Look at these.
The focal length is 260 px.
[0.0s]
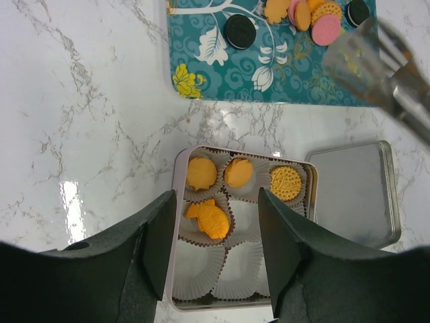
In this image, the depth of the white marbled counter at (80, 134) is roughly 298 millimetres.
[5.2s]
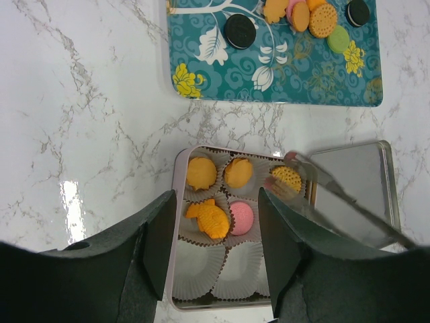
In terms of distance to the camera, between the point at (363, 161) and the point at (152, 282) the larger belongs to the point at (363, 161).
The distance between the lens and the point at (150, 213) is 105 millimetres.
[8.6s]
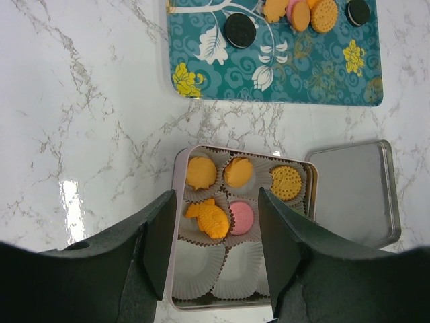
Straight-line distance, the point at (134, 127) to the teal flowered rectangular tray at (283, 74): 233 millimetres.
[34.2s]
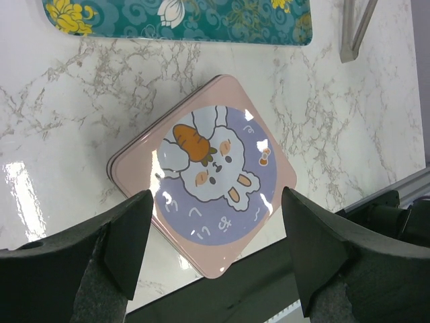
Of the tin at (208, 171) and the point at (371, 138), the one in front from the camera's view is the tin at (208, 171).
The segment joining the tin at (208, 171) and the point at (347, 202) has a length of 346 millimetres.
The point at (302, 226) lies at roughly 114 millimetres from the camera.
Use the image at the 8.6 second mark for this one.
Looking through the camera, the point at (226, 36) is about 361 millimetres away.
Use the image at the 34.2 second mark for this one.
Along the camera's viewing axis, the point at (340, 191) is 499 millimetres out.
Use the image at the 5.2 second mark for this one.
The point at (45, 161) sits 284 millimetres from the camera.
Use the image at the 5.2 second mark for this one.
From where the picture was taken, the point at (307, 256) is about 68 millimetres away.
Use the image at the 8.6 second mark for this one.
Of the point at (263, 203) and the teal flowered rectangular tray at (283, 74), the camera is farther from the teal flowered rectangular tray at (283, 74).
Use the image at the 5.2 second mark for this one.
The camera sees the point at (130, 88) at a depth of 320 millimetres.
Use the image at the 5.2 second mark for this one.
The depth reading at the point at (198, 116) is 351 millimetres.
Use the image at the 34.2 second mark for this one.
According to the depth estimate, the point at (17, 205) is 264 millimetres from the camera.
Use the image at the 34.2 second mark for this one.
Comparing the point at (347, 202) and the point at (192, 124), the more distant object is the point at (347, 202).
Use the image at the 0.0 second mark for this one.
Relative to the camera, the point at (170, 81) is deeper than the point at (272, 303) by 228 millimetres.
